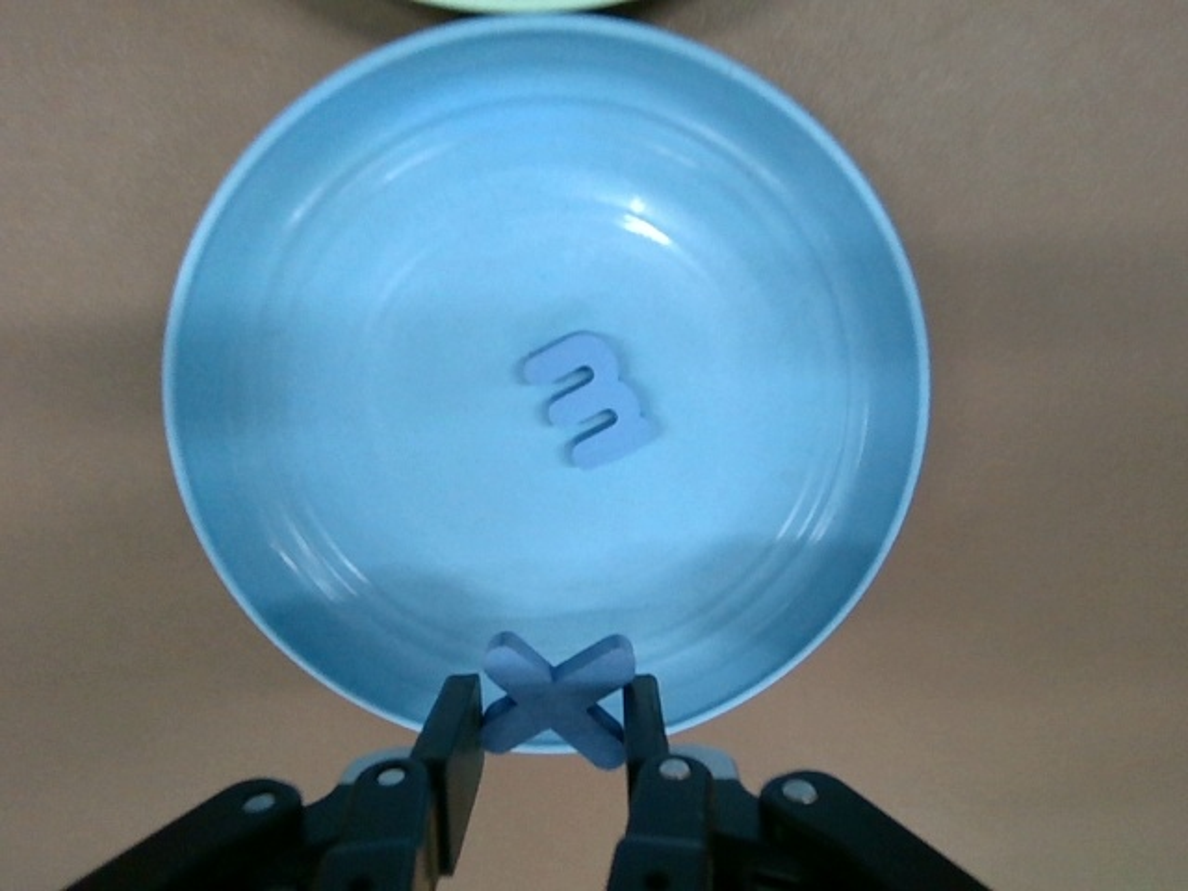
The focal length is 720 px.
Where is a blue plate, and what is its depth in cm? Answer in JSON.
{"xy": [260, 277], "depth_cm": 18.5}
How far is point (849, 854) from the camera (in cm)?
9.4
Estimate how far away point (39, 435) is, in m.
0.21
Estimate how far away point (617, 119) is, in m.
0.18
